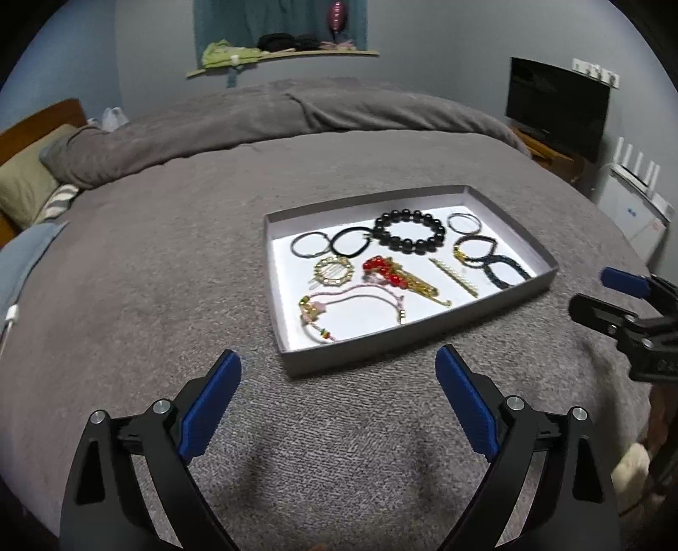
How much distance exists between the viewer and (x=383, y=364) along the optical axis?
7.43 inches

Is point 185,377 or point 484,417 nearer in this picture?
point 484,417

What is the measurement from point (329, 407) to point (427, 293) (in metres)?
0.139

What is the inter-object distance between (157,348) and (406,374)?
0.759ft

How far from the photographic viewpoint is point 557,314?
0.687 feet

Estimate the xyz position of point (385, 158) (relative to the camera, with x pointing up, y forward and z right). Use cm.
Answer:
(25.5, 50.2, 9.8)

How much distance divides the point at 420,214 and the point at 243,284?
23.4 cm

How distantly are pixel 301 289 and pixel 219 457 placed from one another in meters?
0.169

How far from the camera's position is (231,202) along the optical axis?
15.76 inches

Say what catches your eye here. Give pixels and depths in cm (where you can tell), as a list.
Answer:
- TV (555, 106)
- white router (636, 199)
- bed cover (170, 254): 31.2 cm
- pink cord bracelet (352, 303)
- shallow grey tray (424, 335): 19.2 cm
- black bead bracelet (409, 233)

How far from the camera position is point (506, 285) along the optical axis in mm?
235

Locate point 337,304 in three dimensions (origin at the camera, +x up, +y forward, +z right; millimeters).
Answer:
(-23, 237, -1)

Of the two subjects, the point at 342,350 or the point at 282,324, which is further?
the point at 282,324

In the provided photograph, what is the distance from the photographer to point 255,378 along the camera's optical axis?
0.613 ft

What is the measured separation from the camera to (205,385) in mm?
77

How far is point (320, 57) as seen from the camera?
62.93 inches

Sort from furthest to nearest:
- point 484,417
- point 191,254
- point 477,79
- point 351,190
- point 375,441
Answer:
point 477,79 > point 351,190 > point 191,254 > point 375,441 > point 484,417

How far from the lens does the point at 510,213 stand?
1.121ft
